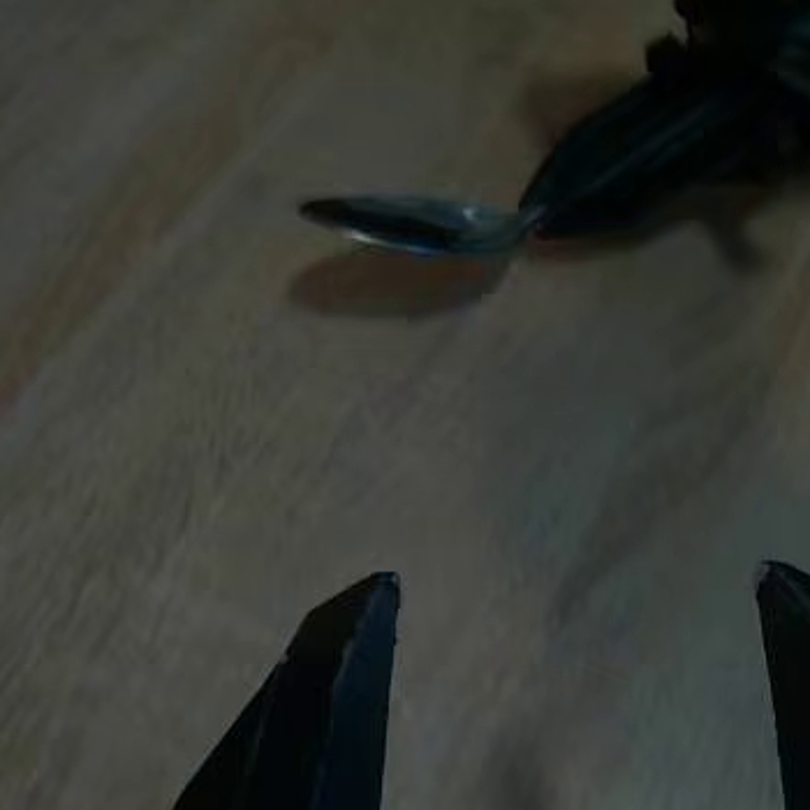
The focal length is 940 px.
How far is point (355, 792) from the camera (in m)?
0.083
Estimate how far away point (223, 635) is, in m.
0.207
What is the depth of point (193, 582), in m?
0.214
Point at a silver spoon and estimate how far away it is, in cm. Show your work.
Location: (422, 225)
Opposite edges: (301, 213), (527, 236)
Size in pixels = √((527 − 301)² + (236 − 213)²) = 227 px
Physical size ≈ 6.5 cm
Distance from the camera = focal length × physical size / size in pixels = 940 × 6.5 / 227 = 26.9 cm
